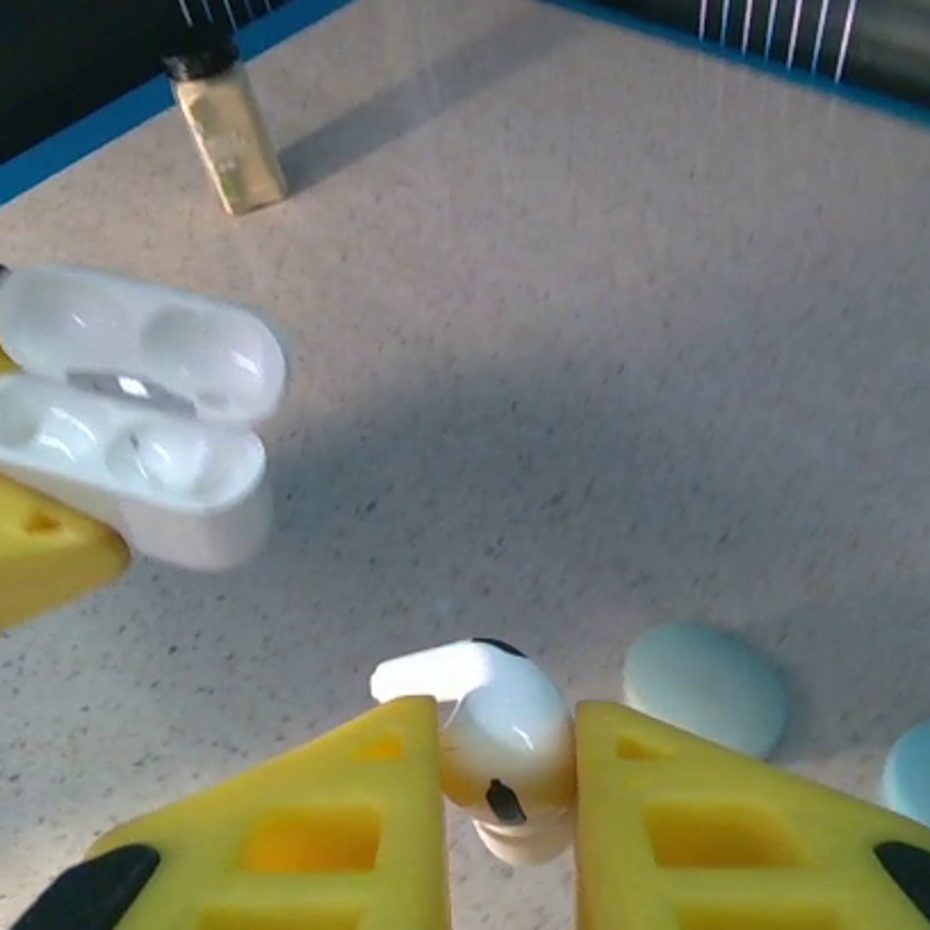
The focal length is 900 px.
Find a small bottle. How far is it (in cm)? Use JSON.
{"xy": [208, 74], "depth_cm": 50.1}
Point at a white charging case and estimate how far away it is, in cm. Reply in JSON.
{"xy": [147, 381], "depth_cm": 16.8}
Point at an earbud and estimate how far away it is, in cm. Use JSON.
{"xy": [507, 739], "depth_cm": 8.7}
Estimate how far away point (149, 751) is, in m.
0.352
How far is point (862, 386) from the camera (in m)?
0.425
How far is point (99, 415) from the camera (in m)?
0.169
